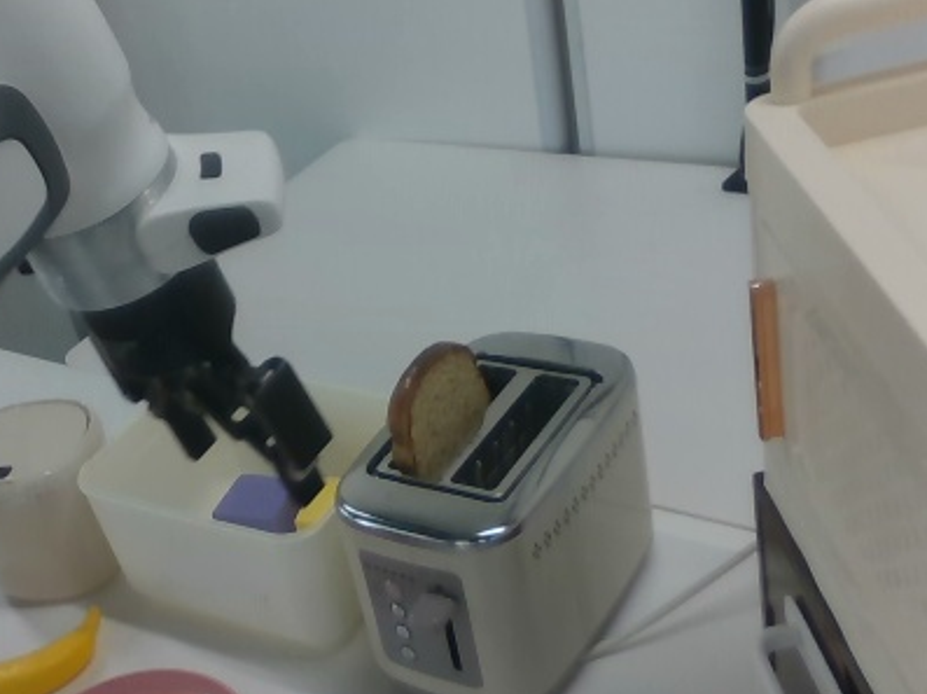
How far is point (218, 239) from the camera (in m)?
0.667
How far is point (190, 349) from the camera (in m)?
0.709
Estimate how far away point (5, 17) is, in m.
0.581
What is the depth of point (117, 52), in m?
0.634
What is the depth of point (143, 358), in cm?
70.8
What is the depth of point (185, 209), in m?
0.654
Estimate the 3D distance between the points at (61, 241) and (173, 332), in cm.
7.9
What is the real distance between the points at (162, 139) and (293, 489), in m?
0.208
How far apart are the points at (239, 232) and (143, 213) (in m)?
0.046
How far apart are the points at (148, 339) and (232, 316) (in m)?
0.050
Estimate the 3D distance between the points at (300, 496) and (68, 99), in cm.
26.5
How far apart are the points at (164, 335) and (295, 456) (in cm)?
9.3
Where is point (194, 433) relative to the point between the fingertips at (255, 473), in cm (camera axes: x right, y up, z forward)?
-3.6, 2.3, 1.8
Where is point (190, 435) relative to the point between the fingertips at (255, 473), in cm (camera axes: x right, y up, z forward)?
-3.9, 2.1, 1.6
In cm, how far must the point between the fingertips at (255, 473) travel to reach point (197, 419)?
5.0
